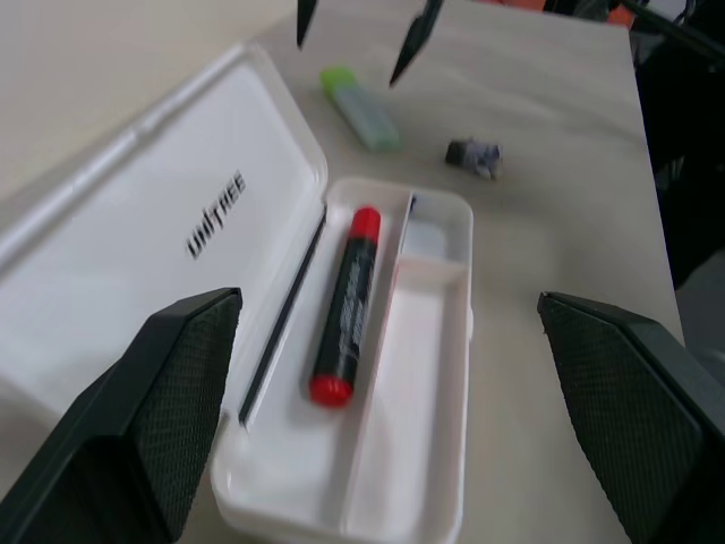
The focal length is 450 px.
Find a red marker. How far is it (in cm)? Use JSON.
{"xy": [335, 365], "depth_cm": 18.1}
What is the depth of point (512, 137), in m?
0.36
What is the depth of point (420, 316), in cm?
22.3
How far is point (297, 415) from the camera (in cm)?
18.3
